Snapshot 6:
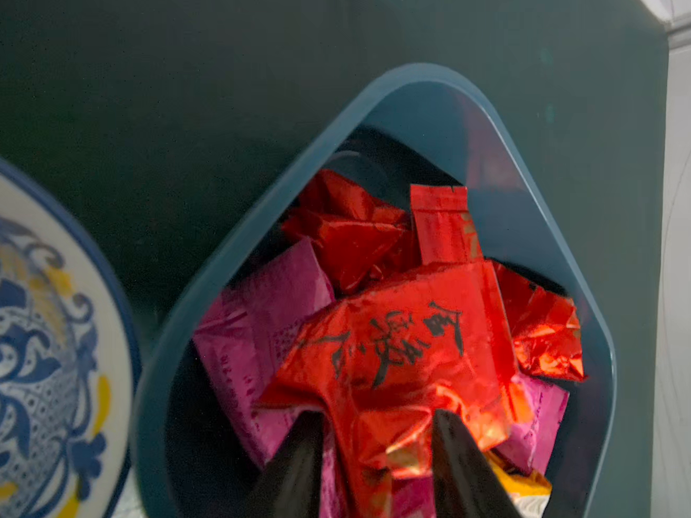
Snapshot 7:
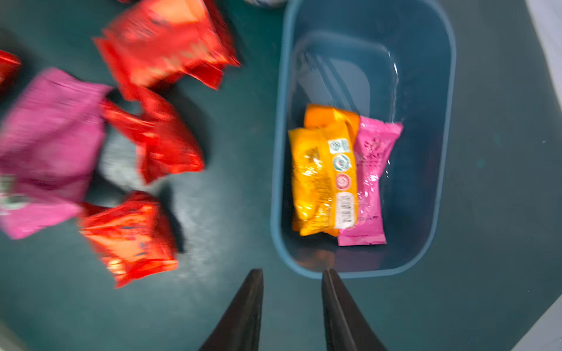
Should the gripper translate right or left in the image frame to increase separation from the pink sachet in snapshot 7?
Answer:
Left
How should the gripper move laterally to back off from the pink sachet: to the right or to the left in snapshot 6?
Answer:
Left
